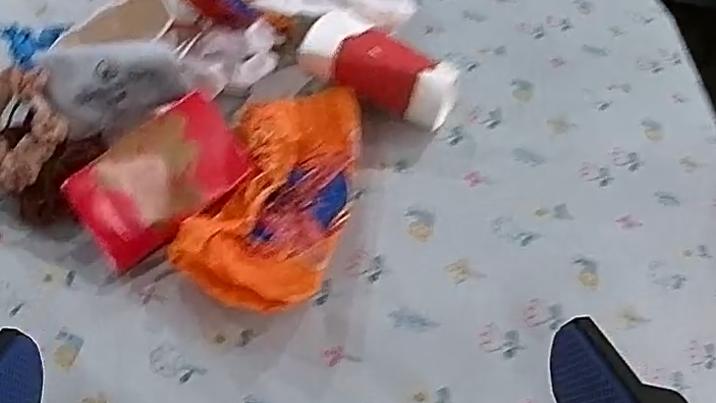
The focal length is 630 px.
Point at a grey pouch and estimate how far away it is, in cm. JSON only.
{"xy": [112, 84], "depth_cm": 32.3}
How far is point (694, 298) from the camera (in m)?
0.291
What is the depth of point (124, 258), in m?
0.297
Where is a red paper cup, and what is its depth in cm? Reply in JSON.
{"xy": [379, 70], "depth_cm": 34.7}
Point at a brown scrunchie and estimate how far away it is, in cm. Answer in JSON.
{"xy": [15, 135], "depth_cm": 33.0}
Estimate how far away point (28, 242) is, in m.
0.319
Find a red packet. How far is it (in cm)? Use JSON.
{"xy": [155, 181], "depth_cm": 30.6}
